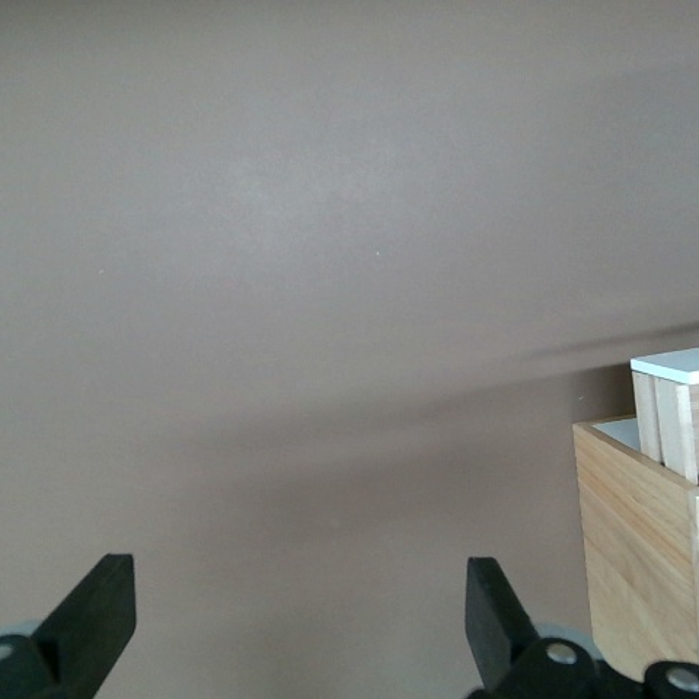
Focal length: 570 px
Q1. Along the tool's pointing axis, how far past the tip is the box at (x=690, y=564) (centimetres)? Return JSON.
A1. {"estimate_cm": 22.0}

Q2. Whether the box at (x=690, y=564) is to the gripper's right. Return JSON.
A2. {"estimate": true}

